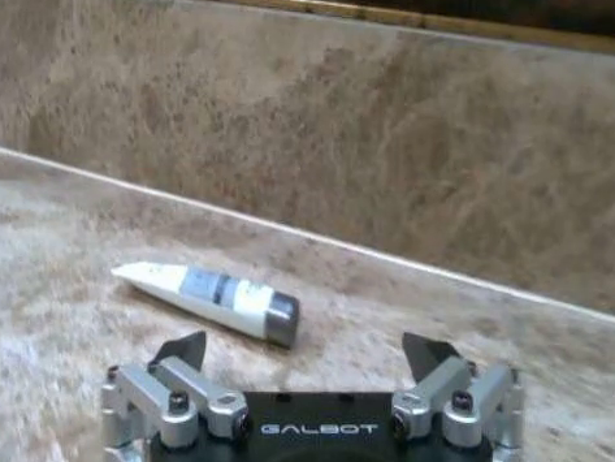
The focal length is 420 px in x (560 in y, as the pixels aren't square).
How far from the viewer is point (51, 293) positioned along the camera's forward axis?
25.3 cm

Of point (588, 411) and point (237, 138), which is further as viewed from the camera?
point (237, 138)

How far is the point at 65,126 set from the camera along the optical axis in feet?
1.200

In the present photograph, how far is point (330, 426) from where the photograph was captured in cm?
13.6

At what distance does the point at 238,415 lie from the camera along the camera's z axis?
13.1 cm

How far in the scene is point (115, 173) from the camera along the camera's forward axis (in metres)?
0.365

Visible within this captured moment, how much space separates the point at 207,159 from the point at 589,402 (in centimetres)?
27.4

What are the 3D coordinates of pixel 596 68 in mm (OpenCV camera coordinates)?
(164, -70, 248)

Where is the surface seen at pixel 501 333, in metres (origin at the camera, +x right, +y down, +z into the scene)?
(0.117, 0.047, 0.267)

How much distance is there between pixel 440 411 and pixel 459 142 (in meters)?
0.171

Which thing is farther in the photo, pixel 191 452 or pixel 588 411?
pixel 588 411

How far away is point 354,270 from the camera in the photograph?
303mm

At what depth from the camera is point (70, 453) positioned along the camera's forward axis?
0.180 metres

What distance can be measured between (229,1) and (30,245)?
0.191m

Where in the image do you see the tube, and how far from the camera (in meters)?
(208, 298), 0.241 meters

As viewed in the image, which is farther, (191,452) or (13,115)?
(13,115)

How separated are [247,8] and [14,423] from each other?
0.751 ft

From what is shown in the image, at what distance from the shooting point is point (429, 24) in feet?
0.869
